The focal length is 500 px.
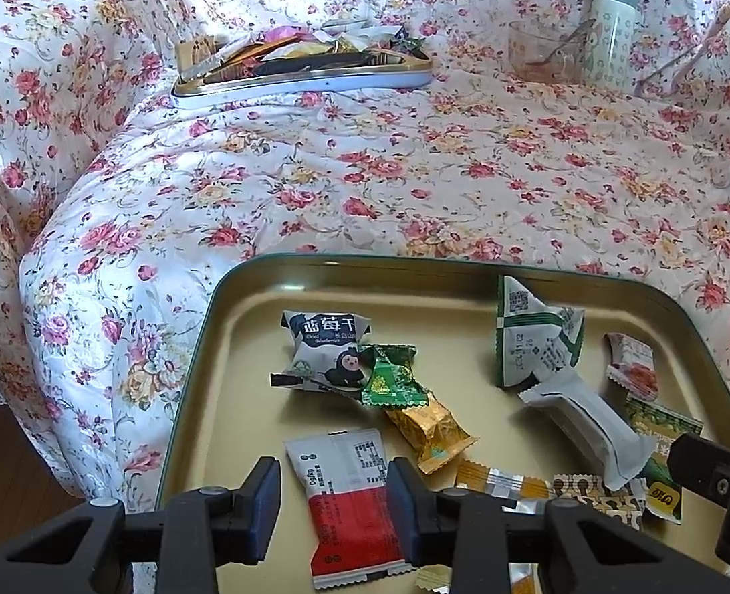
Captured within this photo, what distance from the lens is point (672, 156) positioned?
1.461ft

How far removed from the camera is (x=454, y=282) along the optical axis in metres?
0.312

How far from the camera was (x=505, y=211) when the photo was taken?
1.212 ft

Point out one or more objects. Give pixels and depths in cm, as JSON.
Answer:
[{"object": "gold candy", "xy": [428, 429], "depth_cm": 23.3}, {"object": "green candy", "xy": [388, 378], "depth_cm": 25.2}, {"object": "blueberry packet", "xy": [324, 345], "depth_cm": 25.6}, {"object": "gold tray", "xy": [237, 385], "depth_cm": 26.3}, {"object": "floral sheet", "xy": [464, 171], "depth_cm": 41.0}]

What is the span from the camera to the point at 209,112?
1.661ft

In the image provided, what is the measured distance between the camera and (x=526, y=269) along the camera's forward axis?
306mm

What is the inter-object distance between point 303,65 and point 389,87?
10.6cm

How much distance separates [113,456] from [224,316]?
0.173 metres

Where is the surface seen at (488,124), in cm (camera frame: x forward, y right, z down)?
(48.6, 12.8, -18.1)

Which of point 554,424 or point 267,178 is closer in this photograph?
point 554,424

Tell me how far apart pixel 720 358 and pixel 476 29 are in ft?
1.867

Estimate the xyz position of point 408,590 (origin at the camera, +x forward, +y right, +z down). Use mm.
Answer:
(188, 20, 126)

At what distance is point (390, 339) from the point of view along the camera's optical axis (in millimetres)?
295

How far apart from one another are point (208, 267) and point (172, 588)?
0.928 feet

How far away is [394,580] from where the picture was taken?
0.626 feet

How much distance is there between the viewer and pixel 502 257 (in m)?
0.322

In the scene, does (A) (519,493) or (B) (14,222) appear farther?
(B) (14,222)

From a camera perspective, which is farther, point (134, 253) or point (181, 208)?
point (181, 208)
